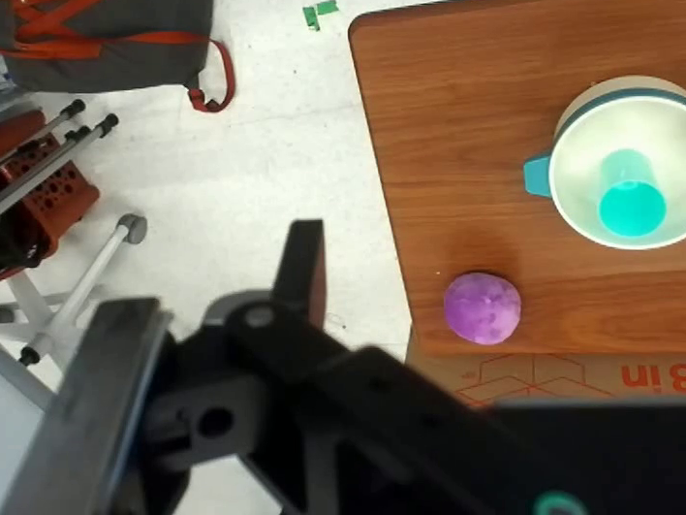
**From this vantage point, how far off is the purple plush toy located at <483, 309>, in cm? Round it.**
62

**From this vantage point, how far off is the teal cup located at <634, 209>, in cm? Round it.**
52

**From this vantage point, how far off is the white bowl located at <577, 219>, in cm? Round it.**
55

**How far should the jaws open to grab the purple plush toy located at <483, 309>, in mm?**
68

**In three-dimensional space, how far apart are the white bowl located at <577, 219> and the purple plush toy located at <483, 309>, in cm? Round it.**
12

